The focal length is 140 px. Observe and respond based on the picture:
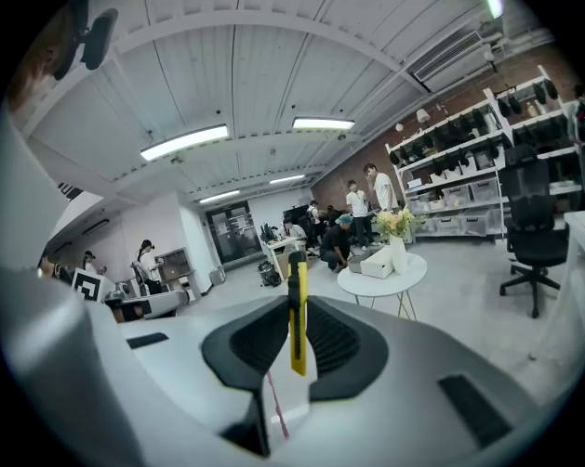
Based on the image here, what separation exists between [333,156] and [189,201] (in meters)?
5.006

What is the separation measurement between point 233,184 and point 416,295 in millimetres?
4931

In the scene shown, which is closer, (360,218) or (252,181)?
(360,218)

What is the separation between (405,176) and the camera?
7.731 feet

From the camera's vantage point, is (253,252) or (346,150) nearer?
(346,150)

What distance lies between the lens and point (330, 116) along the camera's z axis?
2241 millimetres

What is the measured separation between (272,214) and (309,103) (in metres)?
3.862

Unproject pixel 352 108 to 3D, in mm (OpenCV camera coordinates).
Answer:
(1172, -2475, 2025)

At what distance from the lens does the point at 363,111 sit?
7.072 ft

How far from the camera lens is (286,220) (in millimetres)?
3411

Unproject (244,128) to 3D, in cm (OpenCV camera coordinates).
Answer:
(-86.6, -183.2, 202.9)

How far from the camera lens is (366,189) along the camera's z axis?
3698 millimetres

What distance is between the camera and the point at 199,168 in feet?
8.883

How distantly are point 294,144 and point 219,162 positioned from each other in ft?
6.086

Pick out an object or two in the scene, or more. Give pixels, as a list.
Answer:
- yellow utility knife (296,311)

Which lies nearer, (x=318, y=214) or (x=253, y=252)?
(x=318, y=214)

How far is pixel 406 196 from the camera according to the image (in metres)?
2.152

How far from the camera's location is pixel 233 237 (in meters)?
4.946
